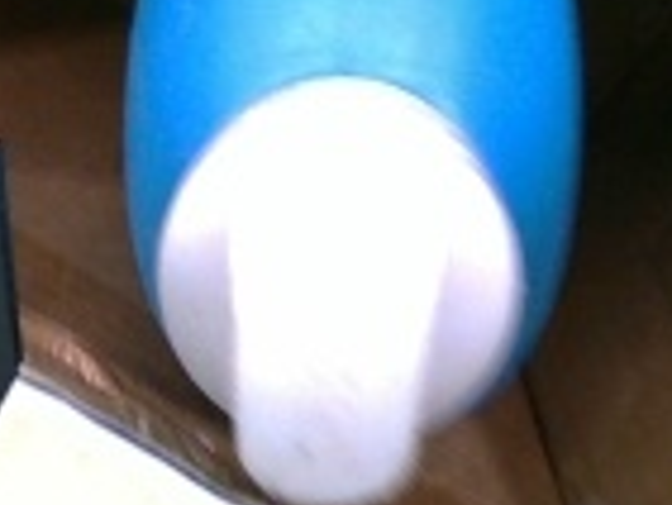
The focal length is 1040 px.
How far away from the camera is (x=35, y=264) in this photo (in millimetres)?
151

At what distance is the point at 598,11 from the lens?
0.270 metres

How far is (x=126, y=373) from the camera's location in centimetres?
14.2

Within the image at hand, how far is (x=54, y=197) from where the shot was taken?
17.2cm

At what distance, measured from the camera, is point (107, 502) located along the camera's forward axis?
357mm

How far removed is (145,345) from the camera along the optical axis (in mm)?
152
